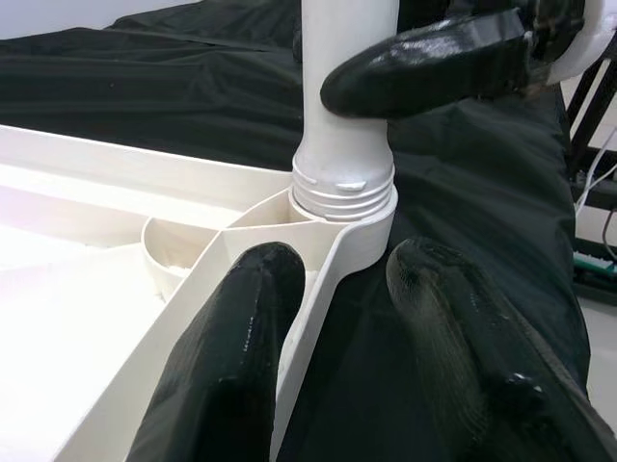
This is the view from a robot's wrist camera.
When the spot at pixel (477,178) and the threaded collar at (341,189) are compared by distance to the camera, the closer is the threaded collar at (341,189).
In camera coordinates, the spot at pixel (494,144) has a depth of 302 mm.
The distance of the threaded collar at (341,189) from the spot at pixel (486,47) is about 77 mm.
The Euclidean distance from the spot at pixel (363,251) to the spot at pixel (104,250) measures 147 mm.
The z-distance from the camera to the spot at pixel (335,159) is 171 mm.
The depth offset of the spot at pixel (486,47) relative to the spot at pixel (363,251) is -70 mm.
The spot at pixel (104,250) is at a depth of 224 mm.
